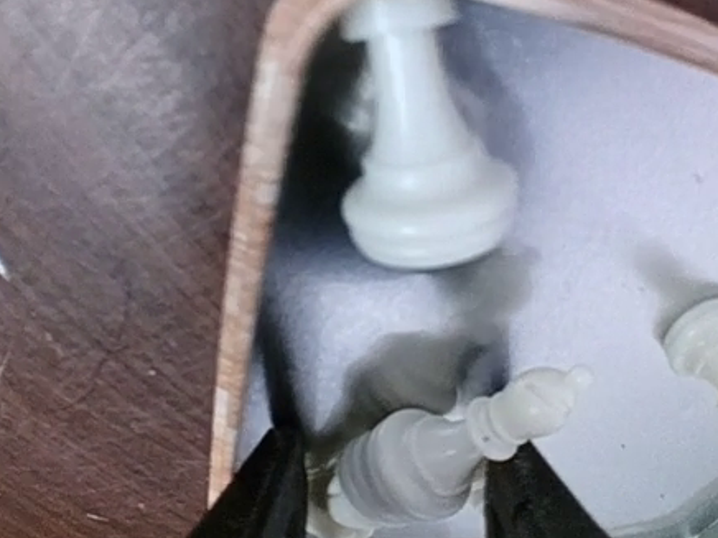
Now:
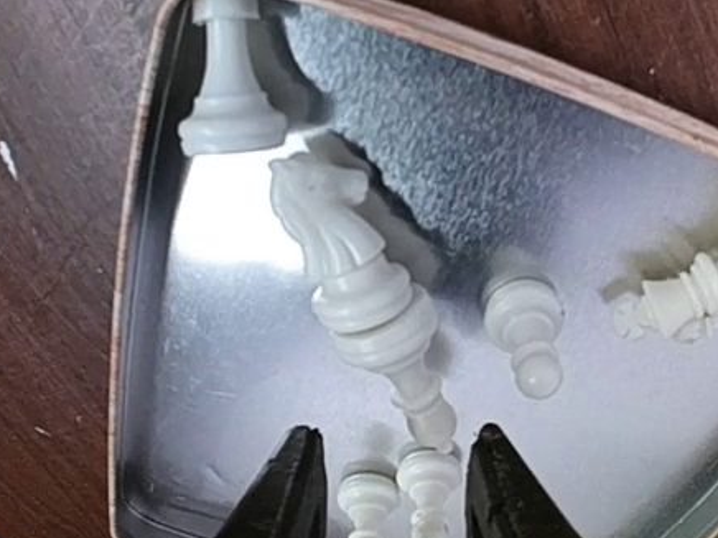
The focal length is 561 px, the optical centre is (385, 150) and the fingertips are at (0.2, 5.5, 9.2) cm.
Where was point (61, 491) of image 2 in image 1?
out of view
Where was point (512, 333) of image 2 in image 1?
[713, 366]
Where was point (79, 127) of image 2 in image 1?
[91, 206]
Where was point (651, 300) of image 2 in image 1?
out of view
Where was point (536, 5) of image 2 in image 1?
out of view
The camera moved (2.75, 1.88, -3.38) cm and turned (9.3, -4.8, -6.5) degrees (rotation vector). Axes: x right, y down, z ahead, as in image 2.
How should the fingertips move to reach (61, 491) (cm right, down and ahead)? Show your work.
Same point in image 1: out of view, so can't triangulate
Depth ≈ 14.8 cm
Right of the camera ≈ -11.3 cm
Down from the camera ≈ 11.9 cm
Offset = (right, down, depth) − fingertips = (-11.3, 11.9, 14.8) − (0.2, 5.5, 9.2) = (-11.5, 6.4, 5.6) cm
Is that point where the fingertips would close? no
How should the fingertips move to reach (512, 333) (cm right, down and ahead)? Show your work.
Same point in image 1: (713, 366)
Lens distortion: too large to triangulate
Depth ≈ 9.8 cm
Right of the camera ≈ 2.4 cm
Down from the camera ≈ 3.4 cm
Offset = (right, down, depth) − fingertips = (2.4, 3.4, 9.8) − (0.2, 5.5, 9.2) = (2.2, -2.1, 0.6) cm
Is that point where the fingertips would close? maybe
